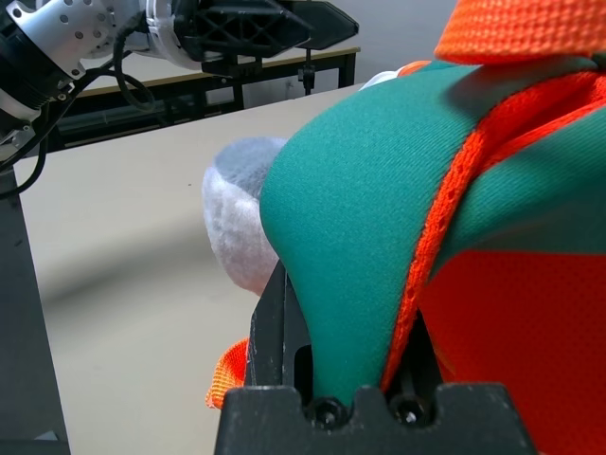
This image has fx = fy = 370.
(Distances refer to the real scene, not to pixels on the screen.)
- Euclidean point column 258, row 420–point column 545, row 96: 7.2 cm.
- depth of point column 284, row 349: 7.9 cm.
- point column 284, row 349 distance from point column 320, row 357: 0.8 cm.
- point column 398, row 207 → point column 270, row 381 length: 4.3 cm.
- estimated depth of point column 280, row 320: 8.7 cm.
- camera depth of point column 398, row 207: 6.6 cm.
